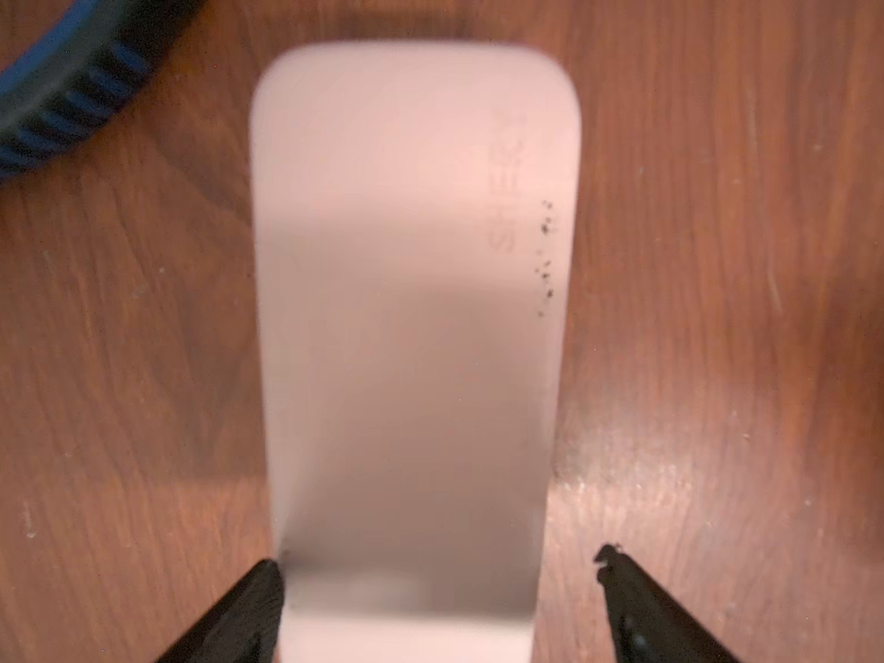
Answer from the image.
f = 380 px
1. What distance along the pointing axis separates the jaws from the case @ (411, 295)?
0.7 in
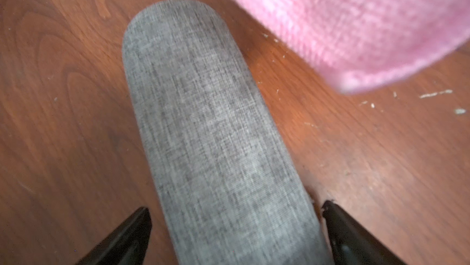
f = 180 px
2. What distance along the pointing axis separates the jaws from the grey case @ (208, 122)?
0.3 in
